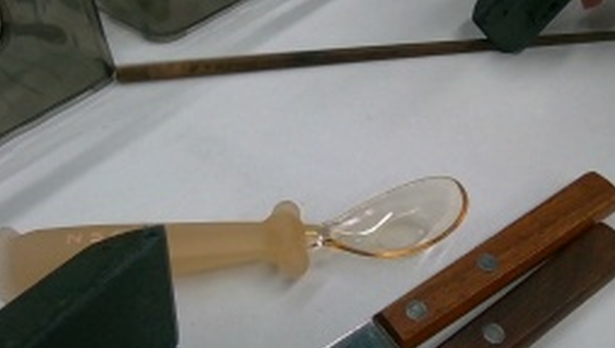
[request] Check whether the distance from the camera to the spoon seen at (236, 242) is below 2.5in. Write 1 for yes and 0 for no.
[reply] 0
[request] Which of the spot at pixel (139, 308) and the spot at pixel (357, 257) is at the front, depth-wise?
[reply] spot at pixel (139, 308)
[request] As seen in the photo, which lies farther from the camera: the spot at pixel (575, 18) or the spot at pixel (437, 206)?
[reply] spot at pixel (575, 18)
